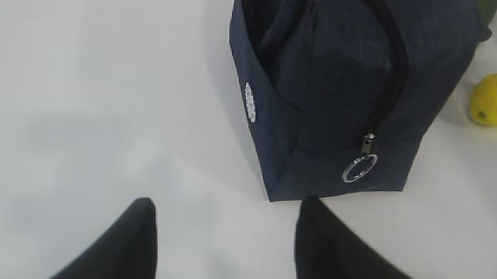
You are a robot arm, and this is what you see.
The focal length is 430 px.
gap fingertips the bag at x=341, y=49 (inches):
6.2
